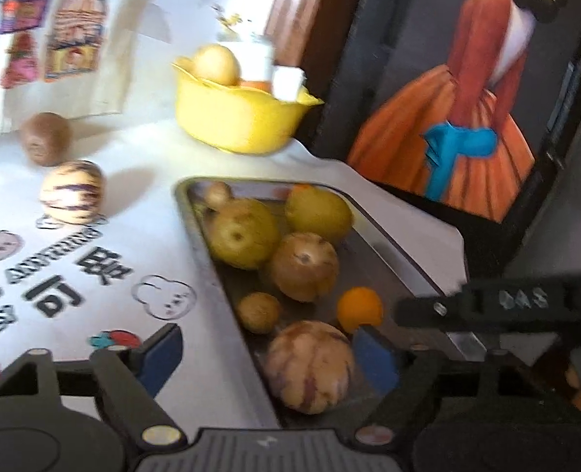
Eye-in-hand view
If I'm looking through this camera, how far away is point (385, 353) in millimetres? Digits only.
106
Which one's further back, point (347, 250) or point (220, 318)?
point (347, 250)
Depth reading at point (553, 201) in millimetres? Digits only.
1184
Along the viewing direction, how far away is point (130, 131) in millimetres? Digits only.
442
